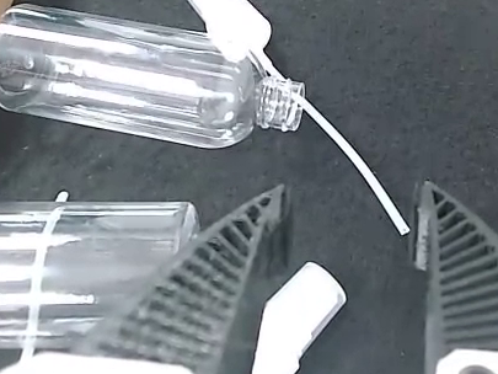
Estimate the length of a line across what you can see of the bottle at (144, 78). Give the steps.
Real size ≈ 4.2 cm
Edges: (134, 133), (155, 25)
Apparent size = √((155 - 134)² + (133 - 25)²) = 110 px
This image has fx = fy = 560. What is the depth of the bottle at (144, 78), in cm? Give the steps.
Depth = focal length · real size / apparent size = 560 · 4.2 / 110 = 21.4 cm
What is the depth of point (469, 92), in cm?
23.0
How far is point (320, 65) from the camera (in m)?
0.238
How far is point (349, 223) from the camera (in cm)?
19.9
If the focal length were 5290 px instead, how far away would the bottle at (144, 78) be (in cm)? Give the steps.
Depth = focal length · real size / apparent size = 5290 · 4.2 / 110 = 202.0 cm
